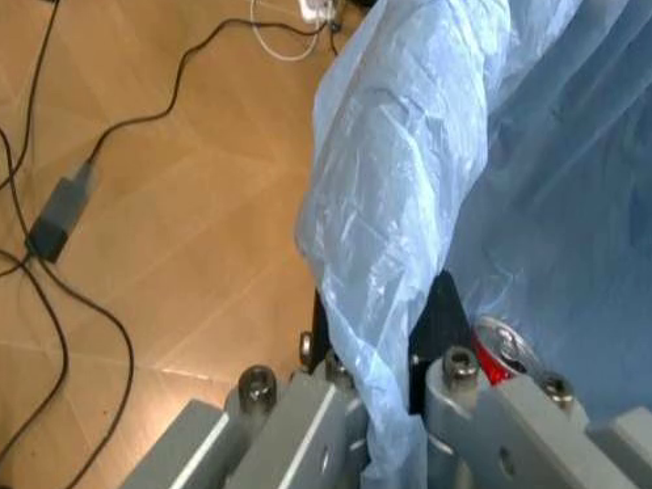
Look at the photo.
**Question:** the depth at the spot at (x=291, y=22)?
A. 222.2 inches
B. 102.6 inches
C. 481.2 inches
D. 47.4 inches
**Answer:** D

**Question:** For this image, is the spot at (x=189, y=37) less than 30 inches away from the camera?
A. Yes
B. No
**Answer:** B

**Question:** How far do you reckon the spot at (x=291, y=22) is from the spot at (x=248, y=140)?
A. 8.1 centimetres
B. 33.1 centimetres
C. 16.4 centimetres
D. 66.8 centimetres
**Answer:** B

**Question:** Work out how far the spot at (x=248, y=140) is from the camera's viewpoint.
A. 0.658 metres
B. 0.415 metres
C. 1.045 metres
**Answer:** C

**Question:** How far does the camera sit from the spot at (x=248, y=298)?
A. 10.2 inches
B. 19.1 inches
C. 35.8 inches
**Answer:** C

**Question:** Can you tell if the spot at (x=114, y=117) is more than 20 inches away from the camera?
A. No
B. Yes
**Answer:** B

